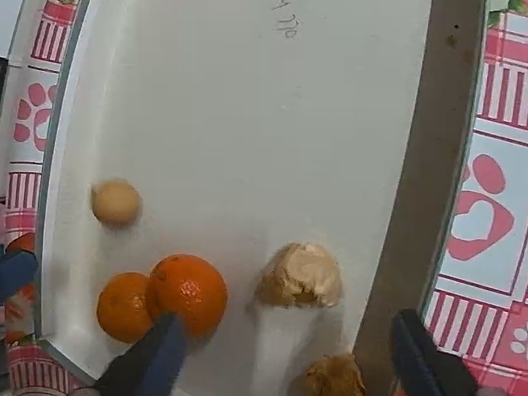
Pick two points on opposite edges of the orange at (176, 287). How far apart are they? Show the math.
True size ~ 3.7 cm
Edge pixels: (150, 274), (224, 311)
Apparent size = sqrt((224 - 150)**2 + (311 - 274)**2) = 83 px
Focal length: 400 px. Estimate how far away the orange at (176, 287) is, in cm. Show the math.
Depth = focal length * true size / apparent size = 400 * 3.7 / 83 = 17.8 cm
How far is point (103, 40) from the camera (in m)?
0.212
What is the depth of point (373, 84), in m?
0.162
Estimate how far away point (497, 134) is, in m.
0.146
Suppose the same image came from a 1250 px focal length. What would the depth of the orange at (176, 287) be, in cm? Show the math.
Depth = focal length * true size / apparent size = 1250 * 3.7 / 83 = 55.7 cm
